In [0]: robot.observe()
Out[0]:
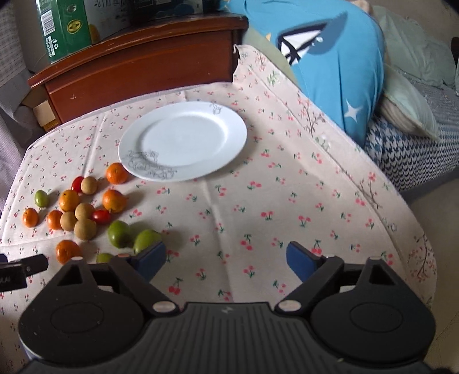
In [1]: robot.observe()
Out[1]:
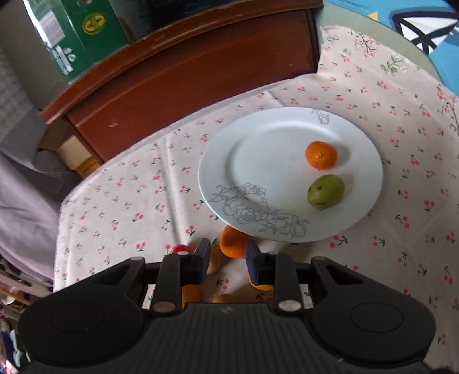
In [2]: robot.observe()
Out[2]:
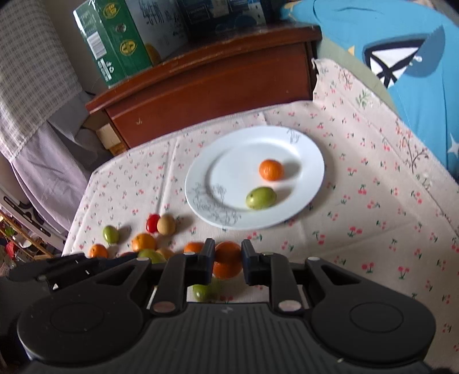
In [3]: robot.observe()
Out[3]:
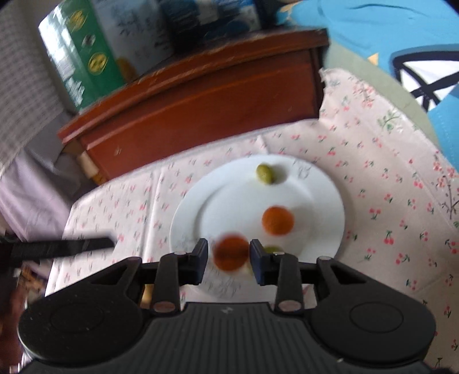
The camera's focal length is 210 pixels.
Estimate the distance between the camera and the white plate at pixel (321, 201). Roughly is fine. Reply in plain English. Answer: Approximately 226 millimetres.
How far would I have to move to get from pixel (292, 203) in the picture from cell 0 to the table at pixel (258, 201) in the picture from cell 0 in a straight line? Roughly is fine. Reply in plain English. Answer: About 42 millimetres, straight-line.
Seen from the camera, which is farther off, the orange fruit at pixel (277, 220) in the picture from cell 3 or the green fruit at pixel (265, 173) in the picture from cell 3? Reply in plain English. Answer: The farther one is the green fruit.
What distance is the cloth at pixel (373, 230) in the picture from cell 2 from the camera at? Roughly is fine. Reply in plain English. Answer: 198 millimetres or so.
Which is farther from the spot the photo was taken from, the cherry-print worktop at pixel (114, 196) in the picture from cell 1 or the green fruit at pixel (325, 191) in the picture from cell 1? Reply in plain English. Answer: The cherry-print worktop, I'd say.
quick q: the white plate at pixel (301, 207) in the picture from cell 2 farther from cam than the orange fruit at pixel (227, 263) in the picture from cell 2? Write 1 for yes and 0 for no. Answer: 1
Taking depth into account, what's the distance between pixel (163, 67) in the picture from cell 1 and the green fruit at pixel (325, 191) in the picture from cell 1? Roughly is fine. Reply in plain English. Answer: The distance is about 271 millimetres.
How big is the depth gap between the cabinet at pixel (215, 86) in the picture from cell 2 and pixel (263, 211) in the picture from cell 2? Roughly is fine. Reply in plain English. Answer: I'd say 123 millimetres.
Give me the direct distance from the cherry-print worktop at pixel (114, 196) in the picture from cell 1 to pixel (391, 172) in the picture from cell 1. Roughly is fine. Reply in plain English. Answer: It comes to 380 millimetres.
